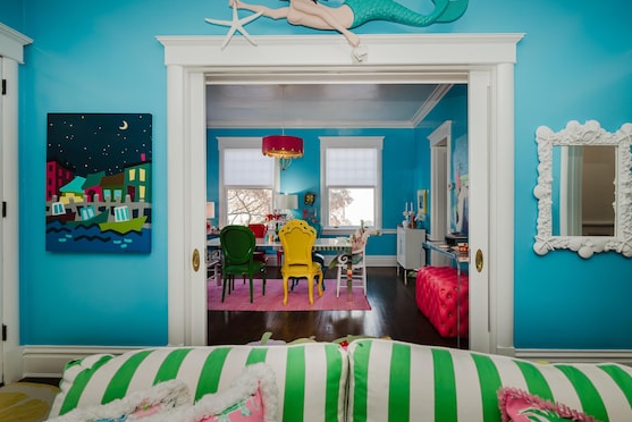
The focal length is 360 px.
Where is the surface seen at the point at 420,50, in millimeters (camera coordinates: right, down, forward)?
(677, -1036, 2286)

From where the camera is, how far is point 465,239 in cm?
404

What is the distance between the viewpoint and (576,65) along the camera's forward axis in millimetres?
2250

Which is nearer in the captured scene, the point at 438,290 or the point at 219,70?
the point at 219,70

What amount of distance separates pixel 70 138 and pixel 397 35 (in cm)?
226

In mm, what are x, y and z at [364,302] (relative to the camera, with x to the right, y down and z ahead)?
(623, 1155, 4491)

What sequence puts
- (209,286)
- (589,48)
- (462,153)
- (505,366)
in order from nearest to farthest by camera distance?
1. (505,366)
2. (589,48)
3. (462,153)
4. (209,286)

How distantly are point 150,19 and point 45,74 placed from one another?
2.64 feet

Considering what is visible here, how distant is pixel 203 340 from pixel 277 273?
13.5 ft

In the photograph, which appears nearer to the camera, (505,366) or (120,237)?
(505,366)

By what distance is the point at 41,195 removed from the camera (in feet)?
8.25

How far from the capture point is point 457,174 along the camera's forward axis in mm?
4520

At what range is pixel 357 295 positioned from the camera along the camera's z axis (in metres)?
4.82

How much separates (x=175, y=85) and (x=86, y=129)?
666 millimetres

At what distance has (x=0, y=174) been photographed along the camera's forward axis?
8.03 feet

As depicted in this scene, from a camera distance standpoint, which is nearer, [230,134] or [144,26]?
[144,26]

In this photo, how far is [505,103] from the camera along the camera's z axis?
7.36ft

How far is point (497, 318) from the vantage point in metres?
2.28

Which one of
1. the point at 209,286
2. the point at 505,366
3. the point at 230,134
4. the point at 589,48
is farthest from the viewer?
the point at 230,134

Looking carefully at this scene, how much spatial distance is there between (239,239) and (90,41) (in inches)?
99.1

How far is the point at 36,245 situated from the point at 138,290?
781 mm

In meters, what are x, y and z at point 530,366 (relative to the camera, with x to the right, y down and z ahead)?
(0.61, 0.44, 0.99)

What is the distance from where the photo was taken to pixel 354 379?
3.31 ft
